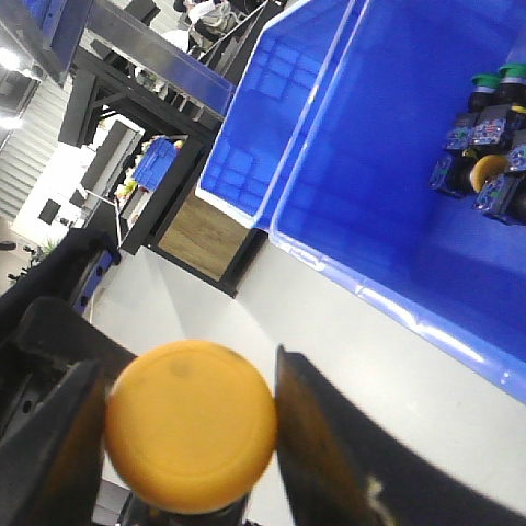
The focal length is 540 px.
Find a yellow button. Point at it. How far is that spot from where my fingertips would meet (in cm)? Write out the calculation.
Where the fingertips would meet: pixel (190, 397), depth ≈ 11.7 cm
Yellow button: pixel (191, 424), depth ≈ 10.6 cm
Forward = object depth - fingertip depth = 10.6 - 11.7 = -1.1 cm
Right of the fingertips ≈ 0.0 cm
Down from the fingertips ≈ 0.2 cm
Distance = √(forward² + right² + down²) = √((-1.1)² + 0.0² + 0.2²) = 1.1 cm
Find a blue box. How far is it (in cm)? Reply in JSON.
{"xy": [300, 44], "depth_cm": 94.2}
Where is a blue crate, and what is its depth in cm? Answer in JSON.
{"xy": [359, 214], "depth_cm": 57.0}
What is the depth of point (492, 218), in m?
0.480
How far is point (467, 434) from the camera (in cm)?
95.4
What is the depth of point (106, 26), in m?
1.022
